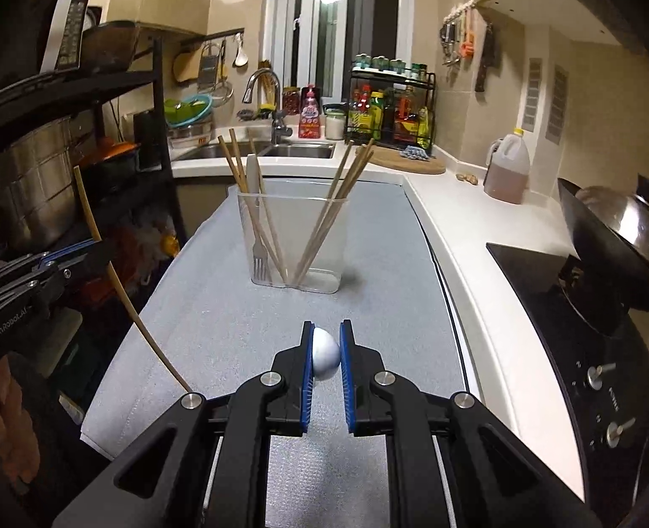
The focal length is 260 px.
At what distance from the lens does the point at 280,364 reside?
9.0 centimetres

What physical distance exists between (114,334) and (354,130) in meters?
1.217

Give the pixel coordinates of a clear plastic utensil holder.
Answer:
[294,239]

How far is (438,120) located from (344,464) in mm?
1202

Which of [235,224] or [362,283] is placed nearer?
[362,283]

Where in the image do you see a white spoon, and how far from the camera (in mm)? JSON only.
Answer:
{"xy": [325, 354], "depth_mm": 112}

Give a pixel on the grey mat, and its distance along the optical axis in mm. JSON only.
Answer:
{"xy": [226, 328], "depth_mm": 321}

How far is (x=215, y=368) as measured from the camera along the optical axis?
27.2 cm

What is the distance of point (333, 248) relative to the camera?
352 millimetres

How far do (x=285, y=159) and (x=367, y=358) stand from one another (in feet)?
2.718

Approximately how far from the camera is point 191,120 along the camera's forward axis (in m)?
0.973

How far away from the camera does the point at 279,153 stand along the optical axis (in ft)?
3.587

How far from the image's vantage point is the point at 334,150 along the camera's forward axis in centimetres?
97.0

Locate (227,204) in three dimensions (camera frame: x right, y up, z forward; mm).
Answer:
(-251, 153, 627)

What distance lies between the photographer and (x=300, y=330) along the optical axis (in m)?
0.329

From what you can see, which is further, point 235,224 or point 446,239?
point 235,224

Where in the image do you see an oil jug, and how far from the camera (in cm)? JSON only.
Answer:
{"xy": [506, 168], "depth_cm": 60.7}

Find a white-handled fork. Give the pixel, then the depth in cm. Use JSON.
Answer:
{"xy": [258, 246], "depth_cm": 36.1}

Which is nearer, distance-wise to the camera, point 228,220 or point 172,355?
point 172,355

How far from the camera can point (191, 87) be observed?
3.424 feet

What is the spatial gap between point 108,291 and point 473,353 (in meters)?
0.911

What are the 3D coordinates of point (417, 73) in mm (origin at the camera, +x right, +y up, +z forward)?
(424, 872, 888)
